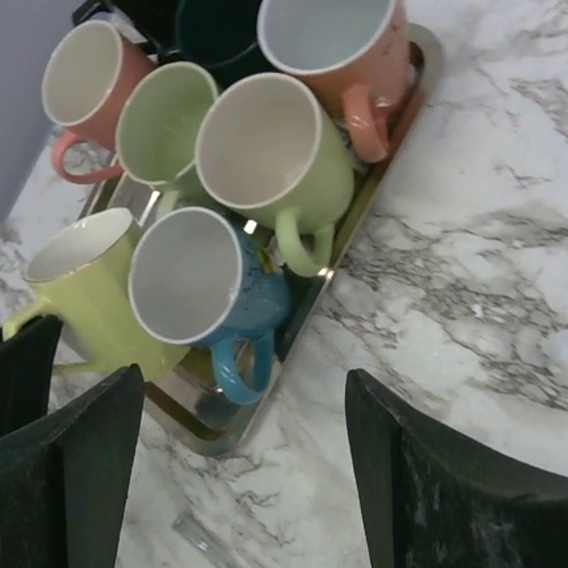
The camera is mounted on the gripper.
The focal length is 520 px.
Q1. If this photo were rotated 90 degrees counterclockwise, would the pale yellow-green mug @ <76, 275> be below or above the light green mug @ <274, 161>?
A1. below

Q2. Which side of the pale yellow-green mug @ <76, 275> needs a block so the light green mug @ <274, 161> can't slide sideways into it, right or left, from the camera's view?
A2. right

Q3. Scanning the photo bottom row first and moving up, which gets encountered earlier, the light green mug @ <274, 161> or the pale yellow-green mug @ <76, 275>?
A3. the pale yellow-green mug

